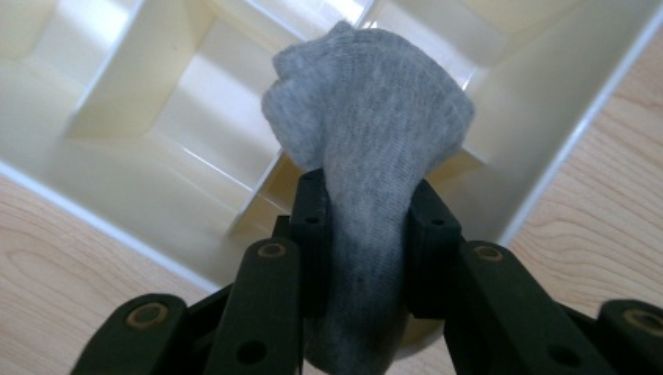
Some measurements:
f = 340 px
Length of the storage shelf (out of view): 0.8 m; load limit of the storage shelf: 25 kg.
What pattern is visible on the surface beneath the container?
Wood grain
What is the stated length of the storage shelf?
0.8 m
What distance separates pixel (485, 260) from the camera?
6.6cm
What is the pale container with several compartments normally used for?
Storing and sorting items
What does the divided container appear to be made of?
Plastic
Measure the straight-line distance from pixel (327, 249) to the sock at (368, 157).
2.4cm
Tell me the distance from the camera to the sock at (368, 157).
8.2cm
